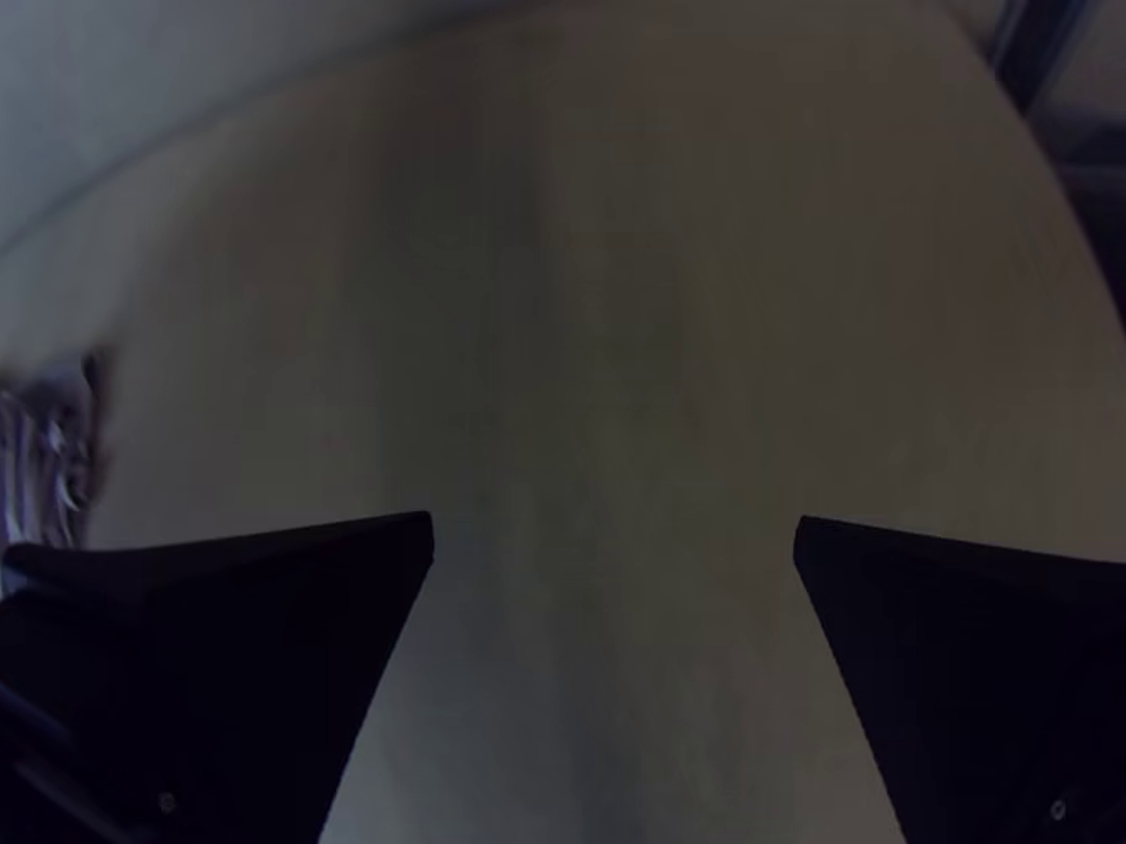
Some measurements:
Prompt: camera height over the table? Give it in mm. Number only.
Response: 241

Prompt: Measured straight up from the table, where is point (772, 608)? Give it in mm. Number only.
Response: 0

